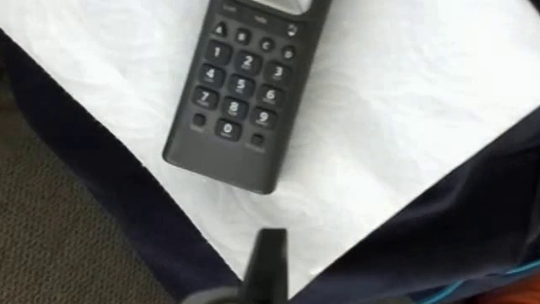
The distance separating the remote control near [271, 23] and the surface at [243, 241] is roughly one hundred thirteen millimetres.
The distance separating the white sheet near [414, 91] and the surface at [345, 40] is roughly thirty-nine millimetres.
The distance separating the surface at [448, 0] and the surface at [413, 143] is roughly sixty-six millimetres.
The distance separating the surface at [438, 272] and the surface at [429, 139] is roughly one hundred fifteen millimetres.
The range from the camera to the white sheet near [414, 91] is two hundred seventy-three millimetres.
The z-distance from the camera to the surface at [448, 0] is two hundred fifty-six millimetres.
The remote control near [271, 23] and the surface at [202, 246] differ in depth, and the closer of them is the remote control near [271, 23].
